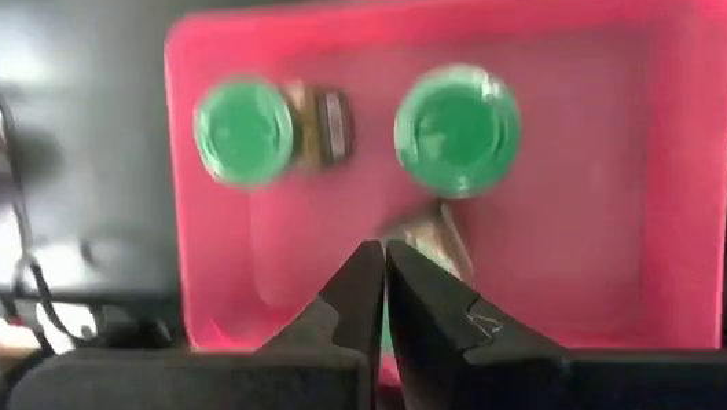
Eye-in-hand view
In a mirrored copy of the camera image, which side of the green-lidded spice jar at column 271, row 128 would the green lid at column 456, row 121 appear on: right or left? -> left
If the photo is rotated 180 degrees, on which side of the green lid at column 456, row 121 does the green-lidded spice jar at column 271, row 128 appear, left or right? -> right
